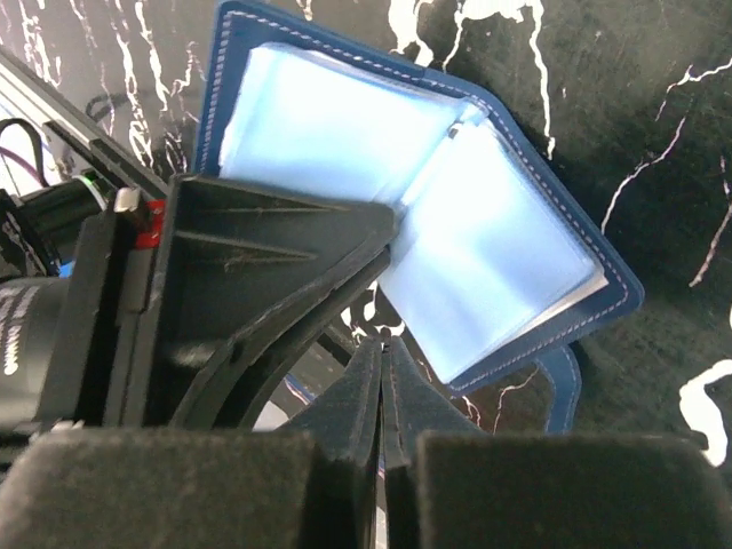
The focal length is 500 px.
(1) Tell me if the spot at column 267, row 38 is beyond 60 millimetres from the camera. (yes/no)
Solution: yes
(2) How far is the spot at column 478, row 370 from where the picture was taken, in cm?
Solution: 19.3
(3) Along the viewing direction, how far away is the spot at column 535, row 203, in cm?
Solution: 14.8
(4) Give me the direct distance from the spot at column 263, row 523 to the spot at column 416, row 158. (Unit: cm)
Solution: 15.1
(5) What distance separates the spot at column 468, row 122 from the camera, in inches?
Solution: 6.1
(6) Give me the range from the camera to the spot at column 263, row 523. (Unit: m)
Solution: 0.033
